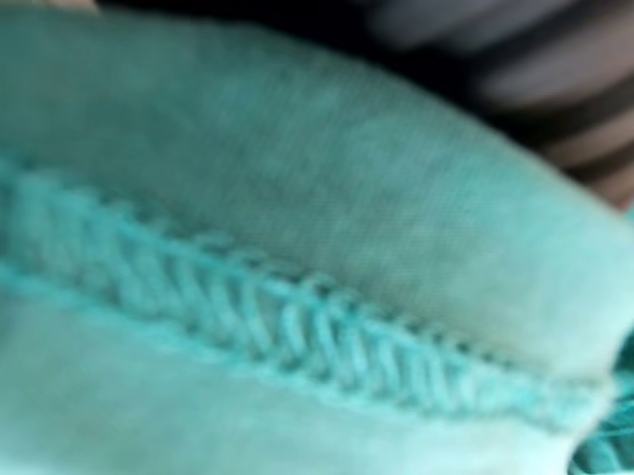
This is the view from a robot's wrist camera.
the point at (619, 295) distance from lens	6 cm
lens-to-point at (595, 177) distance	7 cm
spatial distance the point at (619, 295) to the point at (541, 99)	4 cm
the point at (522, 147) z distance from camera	7 cm
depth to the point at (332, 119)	5 cm
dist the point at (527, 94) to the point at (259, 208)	6 cm
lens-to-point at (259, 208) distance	5 cm
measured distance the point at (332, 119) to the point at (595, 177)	6 cm
